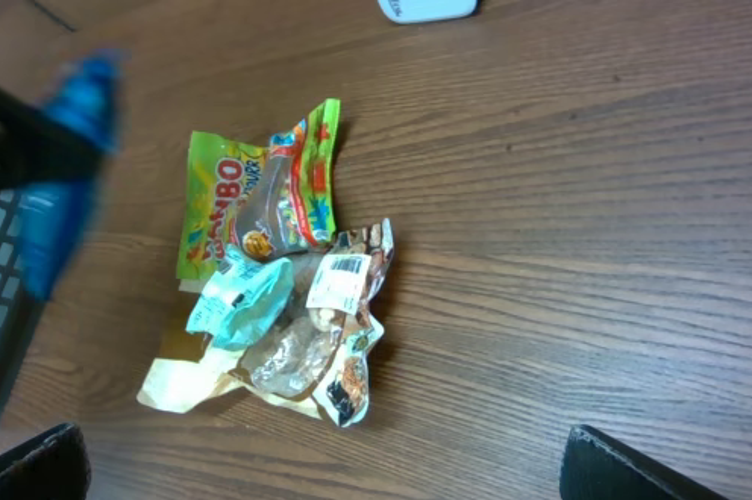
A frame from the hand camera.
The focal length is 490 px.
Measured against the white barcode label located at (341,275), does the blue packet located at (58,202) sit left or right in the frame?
Left
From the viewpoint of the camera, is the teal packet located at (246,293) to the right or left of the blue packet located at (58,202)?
Right
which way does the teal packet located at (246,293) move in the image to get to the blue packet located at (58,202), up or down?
Up
